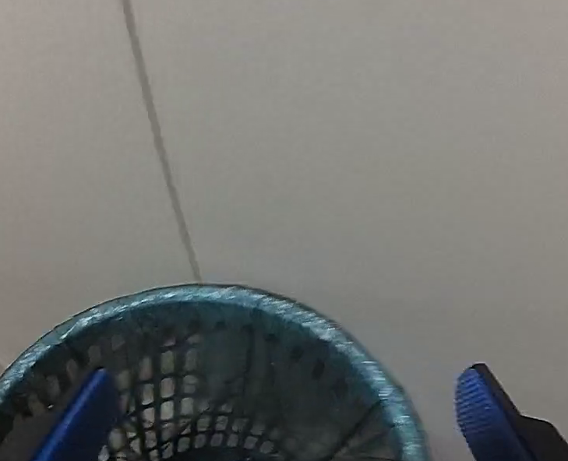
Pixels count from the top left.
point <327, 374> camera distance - 31.2 centimetres
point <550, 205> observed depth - 22.8 centimetres
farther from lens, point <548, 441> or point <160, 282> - point <160, 282>
